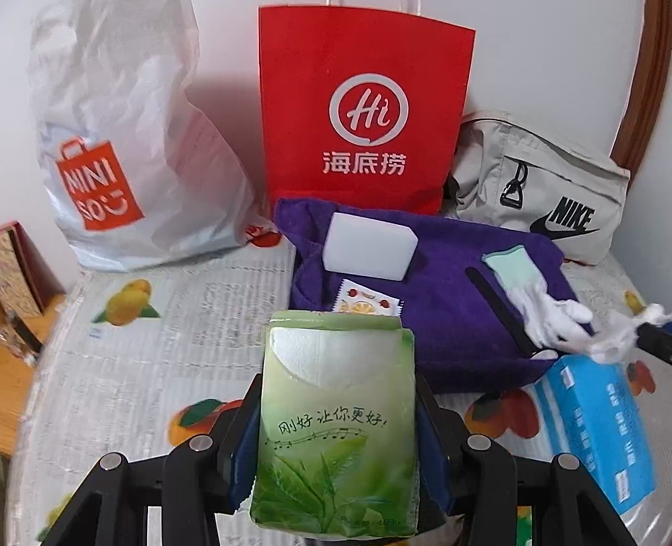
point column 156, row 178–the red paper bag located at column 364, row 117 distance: 219 millimeters
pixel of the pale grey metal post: Not in this picture
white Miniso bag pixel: column 121, row 148
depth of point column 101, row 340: 259 millimeters
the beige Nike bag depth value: 355 millimeters
